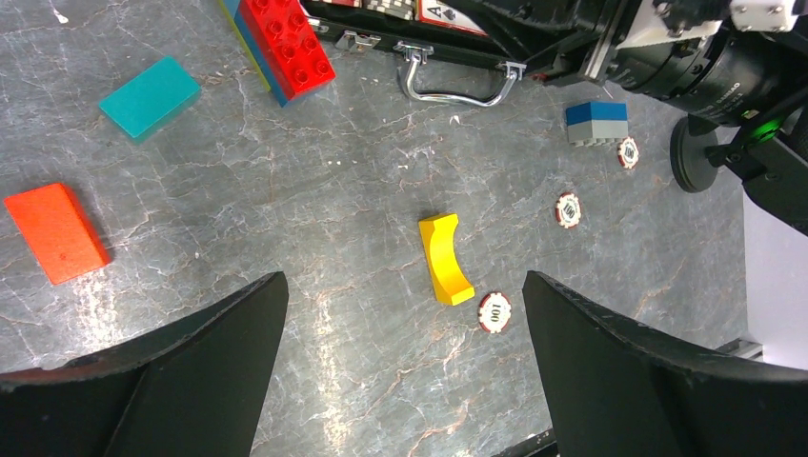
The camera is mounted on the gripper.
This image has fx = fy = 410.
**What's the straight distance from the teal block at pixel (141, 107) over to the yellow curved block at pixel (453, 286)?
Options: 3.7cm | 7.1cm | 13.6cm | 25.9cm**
25.9cm

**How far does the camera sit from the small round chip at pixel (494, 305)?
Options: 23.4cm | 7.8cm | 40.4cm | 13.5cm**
40.4cm

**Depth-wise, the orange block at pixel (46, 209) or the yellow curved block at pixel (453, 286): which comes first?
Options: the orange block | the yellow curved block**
the orange block

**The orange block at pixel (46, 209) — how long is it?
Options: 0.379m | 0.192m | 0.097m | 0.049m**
0.049m

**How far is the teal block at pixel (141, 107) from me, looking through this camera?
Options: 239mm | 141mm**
239mm

